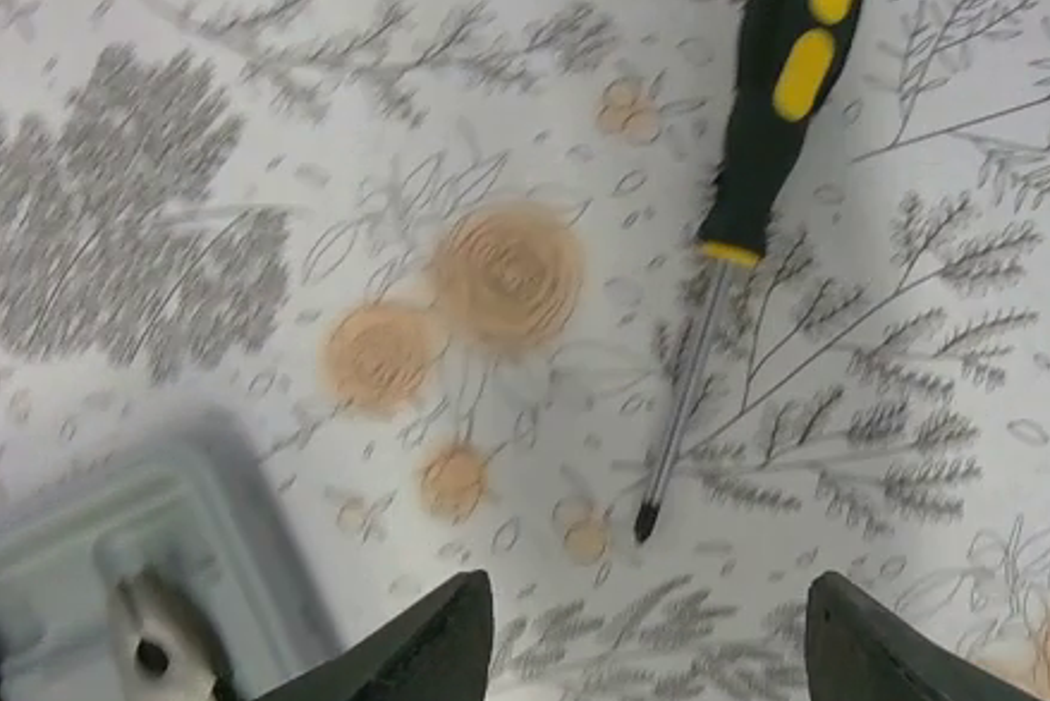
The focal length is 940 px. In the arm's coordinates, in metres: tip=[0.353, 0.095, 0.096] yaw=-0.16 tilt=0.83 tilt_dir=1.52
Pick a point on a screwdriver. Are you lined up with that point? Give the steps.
Screwdriver: at (802, 8)
Where the gripper would land if lowered straight down: (692, 535)
Error right in the picture ≈ 0.026 m
Error up in the picture ≈ 0.122 m
Picture right, in the arm's axes = (cos(yaw), sin(yaw)) = (cos(-0.16), sin(-0.16)) = (0.987, -0.159)
Picture up, in the arm's axes = (-sin(yaw), cos(yaw)) = (0.159, 0.987)
Move = error right × picture right + error up × picture up = 0.026 × (0.987, -0.159) + 0.122 × (0.159, 0.987) = (0.045, 0.116) m
Goal = tip + move = (0.353, 0.095) + (0.045, 0.116) = (0.398, 0.211) m
Distance to move = √(0.045² + 0.116²) = 0.124 m
Lined up (within 0.02 m)? 0.124 ≥ 0.02, so no
